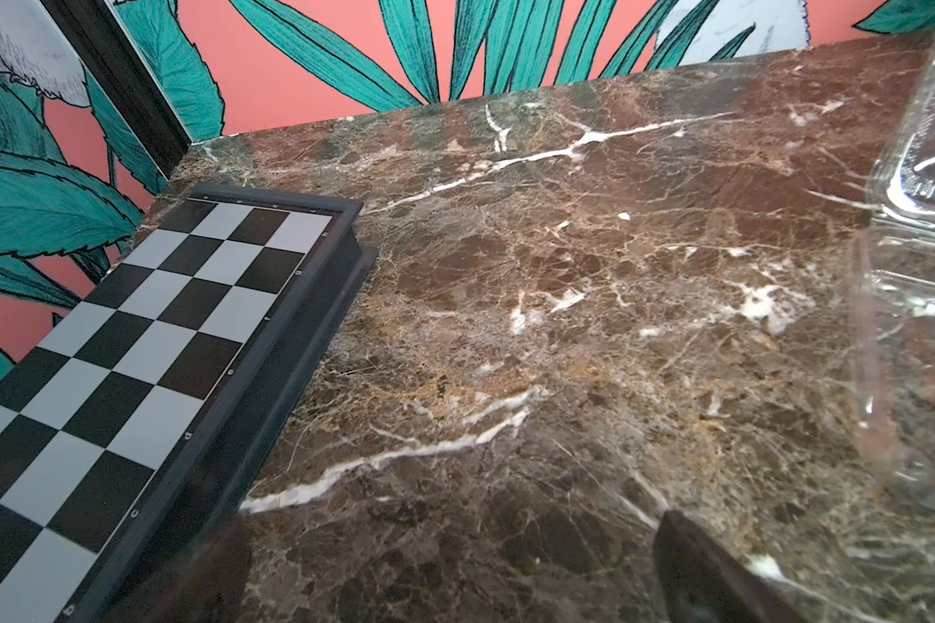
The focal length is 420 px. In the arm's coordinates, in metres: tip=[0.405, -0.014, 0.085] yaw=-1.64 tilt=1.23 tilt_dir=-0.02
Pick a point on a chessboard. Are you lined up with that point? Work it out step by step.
Chessboard: pixel (7, 536)
Spot straight below the gripper: (476, 597)
Error right in the picture ≈ -0.164 m
Error up in the picture ≈ 0.015 m
Picture right, in the arm's axes = (cos(yaw), sin(yaw)) = (cos(-1.64), sin(-1.64)) = (-0.069, -0.998)
Picture up, in the arm's axes = (-sin(yaw), cos(yaw)) = (0.998, -0.069)
Move = error right * picture right + error up * picture up = -0.164 * (-0.069, -0.998) + 0.015 * (0.998, -0.069) = (0.026, 0.163) m
Goal = tip + move = (0.405, -0.014) + (0.026, 0.163) = (0.431, 0.149) m
Distance to move = sqrt(0.026^2 + 0.163^2) = 0.165 m
Lined up (within 0.02 m)? 0.165 >= 0.02, so no
